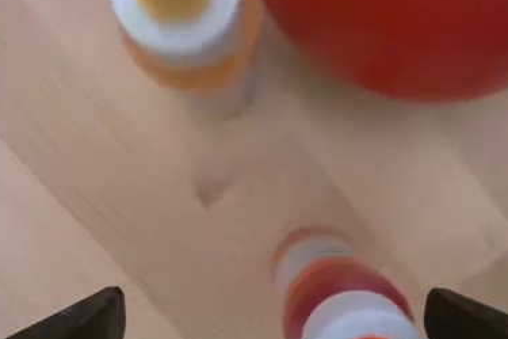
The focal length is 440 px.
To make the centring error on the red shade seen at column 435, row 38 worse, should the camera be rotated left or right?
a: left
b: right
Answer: a
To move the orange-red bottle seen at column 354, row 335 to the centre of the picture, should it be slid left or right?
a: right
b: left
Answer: b
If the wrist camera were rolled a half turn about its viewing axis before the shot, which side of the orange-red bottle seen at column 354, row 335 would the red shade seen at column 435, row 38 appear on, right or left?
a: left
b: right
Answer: a
